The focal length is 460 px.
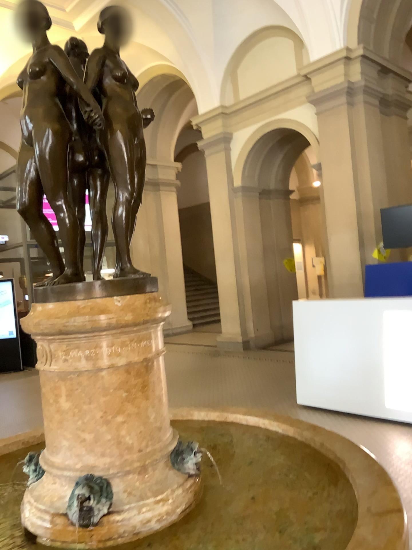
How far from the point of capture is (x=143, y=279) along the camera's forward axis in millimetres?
1586

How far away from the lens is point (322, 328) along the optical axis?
4699 millimetres

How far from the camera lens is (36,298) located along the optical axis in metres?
1.52

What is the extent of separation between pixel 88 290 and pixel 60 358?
0.79 ft

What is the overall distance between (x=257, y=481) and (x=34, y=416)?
4.52ft

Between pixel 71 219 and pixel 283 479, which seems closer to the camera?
pixel 71 219

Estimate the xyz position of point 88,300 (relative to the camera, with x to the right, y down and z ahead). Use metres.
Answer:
(-0.38, 0.09, 1.47)

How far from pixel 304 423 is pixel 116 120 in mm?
1595

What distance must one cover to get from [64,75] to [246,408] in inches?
73.1

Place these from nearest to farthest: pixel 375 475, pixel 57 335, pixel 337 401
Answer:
pixel 57 335
pixel 375 475
pixel 337 401

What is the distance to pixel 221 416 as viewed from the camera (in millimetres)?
2439

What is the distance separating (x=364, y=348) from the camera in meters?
4.38

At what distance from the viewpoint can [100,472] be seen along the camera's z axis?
1480 mm

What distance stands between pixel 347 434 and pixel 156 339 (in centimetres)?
328

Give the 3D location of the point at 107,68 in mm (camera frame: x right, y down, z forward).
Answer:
(-352, -724, 1623)

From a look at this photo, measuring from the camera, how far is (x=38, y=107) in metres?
1.50

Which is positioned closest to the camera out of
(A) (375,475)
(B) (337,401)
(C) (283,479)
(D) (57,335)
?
(D) (57,335)

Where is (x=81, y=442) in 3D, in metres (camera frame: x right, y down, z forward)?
(-0.41, 0.55, 1.49)

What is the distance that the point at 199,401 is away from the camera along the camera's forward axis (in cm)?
481

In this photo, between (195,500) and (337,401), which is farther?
(337,401)

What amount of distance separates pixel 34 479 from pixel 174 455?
51 centimetres

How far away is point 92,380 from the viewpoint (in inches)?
58.5
